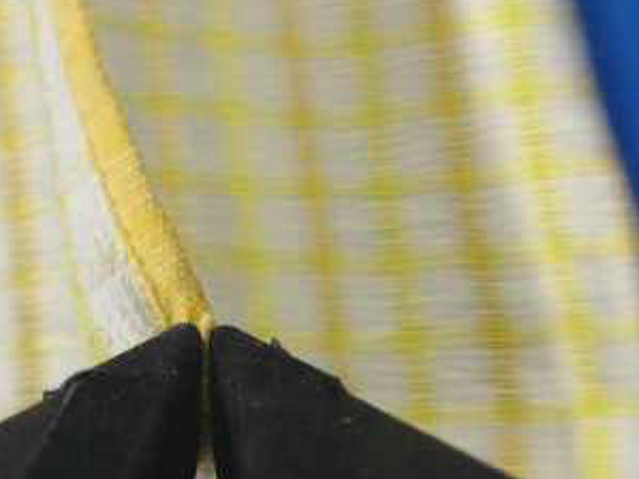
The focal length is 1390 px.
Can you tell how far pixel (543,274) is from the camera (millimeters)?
233 mm
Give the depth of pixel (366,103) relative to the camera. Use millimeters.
247 mm
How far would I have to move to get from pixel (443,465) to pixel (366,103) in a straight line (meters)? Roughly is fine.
0.15 m
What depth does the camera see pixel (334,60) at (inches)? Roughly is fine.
10 in
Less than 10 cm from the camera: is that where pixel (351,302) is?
no
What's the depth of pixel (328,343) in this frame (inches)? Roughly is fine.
9 in
